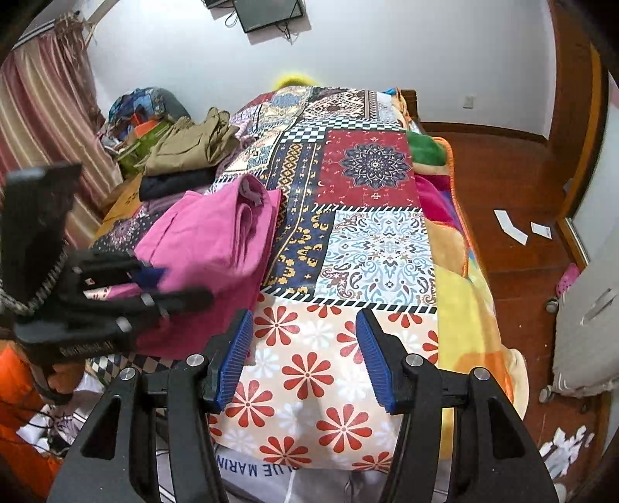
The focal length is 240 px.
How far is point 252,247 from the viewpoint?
0.800ft

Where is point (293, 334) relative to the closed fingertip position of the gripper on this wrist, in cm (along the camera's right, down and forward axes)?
(-0.9, 3.2, 7.4)

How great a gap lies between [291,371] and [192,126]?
627 mm

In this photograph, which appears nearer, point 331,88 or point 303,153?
point 303,153

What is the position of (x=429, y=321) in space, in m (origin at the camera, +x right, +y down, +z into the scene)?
(0.116, 0.059, 0.192)

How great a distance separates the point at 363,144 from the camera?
1.322 feet

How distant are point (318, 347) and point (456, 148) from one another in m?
1.64

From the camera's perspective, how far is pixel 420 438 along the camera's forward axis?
43 millimetres

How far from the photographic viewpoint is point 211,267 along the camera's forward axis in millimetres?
198

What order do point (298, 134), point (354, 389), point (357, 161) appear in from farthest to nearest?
point (298, 134) > point (357, 161) > point (354, 389)

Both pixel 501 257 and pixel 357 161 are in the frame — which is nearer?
pixel 357 161

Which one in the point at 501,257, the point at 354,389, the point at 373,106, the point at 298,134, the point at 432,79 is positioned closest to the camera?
the point at 354,389

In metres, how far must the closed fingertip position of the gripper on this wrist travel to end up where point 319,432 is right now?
0.10

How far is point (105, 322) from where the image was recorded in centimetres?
9.3

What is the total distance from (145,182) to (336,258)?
504 millimetres

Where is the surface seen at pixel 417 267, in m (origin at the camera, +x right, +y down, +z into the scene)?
(0.121, 0.011, 0.233)

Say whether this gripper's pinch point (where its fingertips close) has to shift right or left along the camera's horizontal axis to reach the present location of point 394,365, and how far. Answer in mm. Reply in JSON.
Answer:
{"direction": "right", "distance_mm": 31}

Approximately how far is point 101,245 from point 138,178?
2.379 feet

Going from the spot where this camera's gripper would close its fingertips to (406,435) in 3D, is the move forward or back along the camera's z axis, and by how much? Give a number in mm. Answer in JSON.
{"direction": "back", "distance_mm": 83}

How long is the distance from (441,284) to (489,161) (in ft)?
4.91

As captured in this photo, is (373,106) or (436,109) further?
(436,109)

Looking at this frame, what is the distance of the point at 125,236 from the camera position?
43.6cm

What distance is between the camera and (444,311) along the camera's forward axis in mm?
197

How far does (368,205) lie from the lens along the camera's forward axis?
330mm

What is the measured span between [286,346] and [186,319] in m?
0.09

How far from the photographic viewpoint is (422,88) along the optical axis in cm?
116.5

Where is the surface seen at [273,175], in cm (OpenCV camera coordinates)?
(-5.1, -14.1, 39.4)
